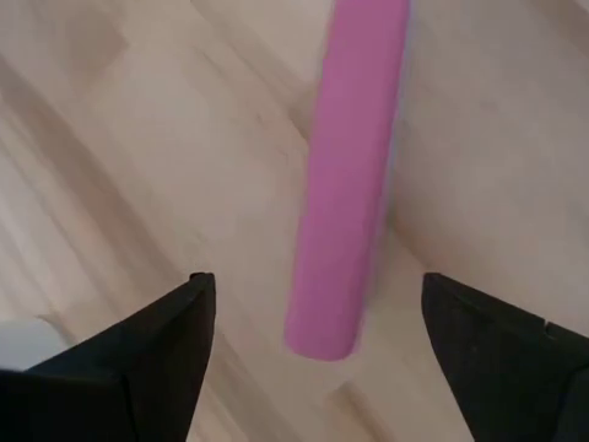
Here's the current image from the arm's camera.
Compared with the point at (x=216, y=86), is the point at (x=578, y=252) closer to the camera? Return a boolean.

true

Tell which is farther away: the point at (x=419, y=183) or the point at (x=3, y=100).

the point at (x=3, y=100)

What's the distance to the point at (x=561, y=193) from the camera position?

about 19.6 cm

Please compute the straight-line distance between the point at (x=578, y=252) and the point at (x=3, y=100).

about 36.9 cm

Estimate depth: the point at (x=115, y=100).

about 25.5 cm

How far does the camera sit from the point at (x=138, y=241)?

about 24.9 cm

need distance the point at (x=138, y=241) to the point at (x=115, y=100)

about 9.3 cm

